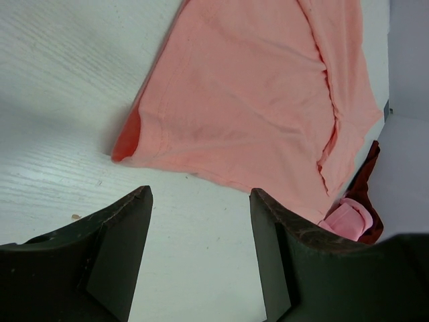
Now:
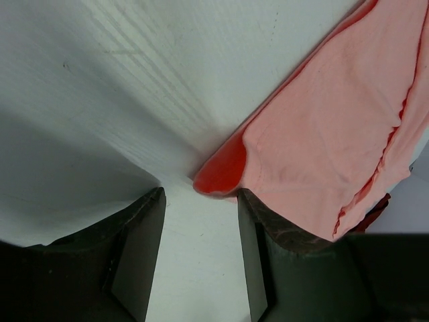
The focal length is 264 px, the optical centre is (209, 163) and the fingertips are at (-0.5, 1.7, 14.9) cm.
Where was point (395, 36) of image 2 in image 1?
out of view
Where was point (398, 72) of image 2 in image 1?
[285, 21]
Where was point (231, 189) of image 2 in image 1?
[134, 152]
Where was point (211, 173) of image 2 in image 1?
[124, 145]
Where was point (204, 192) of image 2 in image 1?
[118, 161]
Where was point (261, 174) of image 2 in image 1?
[163, 135]
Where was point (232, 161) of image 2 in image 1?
[137, 130]
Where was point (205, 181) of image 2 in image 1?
[120, 153]
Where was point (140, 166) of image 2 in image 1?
[54, 152]
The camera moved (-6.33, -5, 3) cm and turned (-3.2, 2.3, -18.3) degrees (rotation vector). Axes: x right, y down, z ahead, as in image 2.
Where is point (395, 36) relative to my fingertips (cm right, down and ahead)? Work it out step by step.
In image 1: out of view, so can't triangulate
Estimated depth ~ 20.2 cm
Right of the camera ~ 14.5 cm
Down from the camera ~ -9.8 cm
From the fingertips = (right, down, depth) - fingertips = (14.5, -9.8, 20.2) - (-0.5, 1.7, 14.9) = (15.0, -11.5, 5.3) cm
Between the fingers? no
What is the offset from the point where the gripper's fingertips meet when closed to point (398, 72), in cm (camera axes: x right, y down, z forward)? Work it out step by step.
In image 1: (285, 21)
Lens distortion: small
With the camera's turn undone = (285, 21) rotated by (3.2, -2.3, 18.3) degrees = (319, 34)
Shift in x = 319 - 398 = -79 px
Pixels from centre = 319 - 209 = 110 px
Depth = (focal length * move right - pixels from centre * move ahead) / shift = (264 * (-6.33) - 110 * 3) / (-79) = (-1671.12 - 330) / (-79) = -2001.12 / (-79) = 25.3 cm
Right of the camera ~ 18.4 cm
Down from the camera ~ -8.9 cm
From the fingertips = (right, down, depth) - fingertips = (18.4, -8.9, 25.3) - (-0.5, 1.7, 14.9) = (18.9, -10.6, 10.4) cm
Between the fingers? no
